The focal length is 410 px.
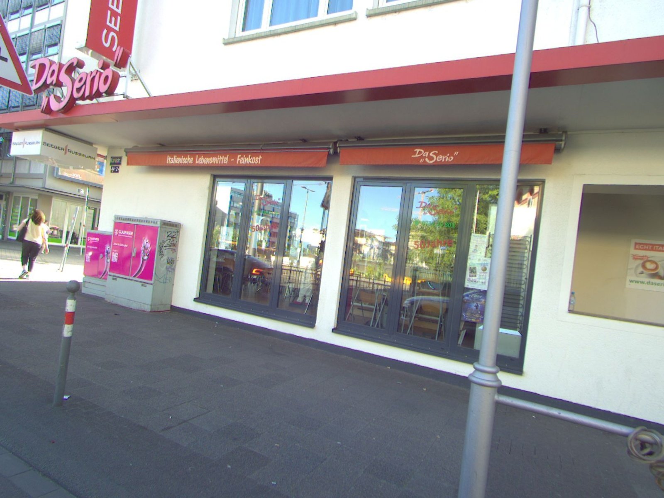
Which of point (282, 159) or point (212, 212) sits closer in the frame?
point (282, 159)

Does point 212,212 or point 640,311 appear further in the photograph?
point 212,212

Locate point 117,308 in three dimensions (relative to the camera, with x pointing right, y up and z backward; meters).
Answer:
(-4.14, -1.10, -7.69)

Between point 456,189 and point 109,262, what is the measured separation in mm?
7086

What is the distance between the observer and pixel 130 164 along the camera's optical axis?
27.5 feet

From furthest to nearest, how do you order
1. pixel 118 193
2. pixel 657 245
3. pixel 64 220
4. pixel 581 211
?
pixel 64 220, pixel 118 193, pixel 657 245, pixel 581 211

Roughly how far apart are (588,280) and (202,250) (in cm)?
670

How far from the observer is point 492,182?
5.58 meters

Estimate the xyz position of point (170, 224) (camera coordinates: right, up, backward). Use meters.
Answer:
(-3.15, 0.46, -7.85)

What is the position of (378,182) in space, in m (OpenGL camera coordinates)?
(0.70, 0.98, -6.35)

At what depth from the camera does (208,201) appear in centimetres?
788

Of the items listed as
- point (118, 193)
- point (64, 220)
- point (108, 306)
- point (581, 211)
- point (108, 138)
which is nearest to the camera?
point (581, 211)

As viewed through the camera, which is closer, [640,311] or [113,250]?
[640,311]

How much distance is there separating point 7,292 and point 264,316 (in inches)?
214

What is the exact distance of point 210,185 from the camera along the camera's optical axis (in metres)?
7.86

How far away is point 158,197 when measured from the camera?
8490 mm

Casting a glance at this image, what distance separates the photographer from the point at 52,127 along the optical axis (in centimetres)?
815

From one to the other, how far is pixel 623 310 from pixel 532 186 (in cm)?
276

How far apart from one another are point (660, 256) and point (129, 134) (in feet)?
30.5

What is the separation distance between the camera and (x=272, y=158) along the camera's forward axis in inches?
265

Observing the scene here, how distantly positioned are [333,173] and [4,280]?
28.2ft

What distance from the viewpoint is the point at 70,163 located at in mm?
8793

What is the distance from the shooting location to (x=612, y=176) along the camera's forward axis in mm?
4977
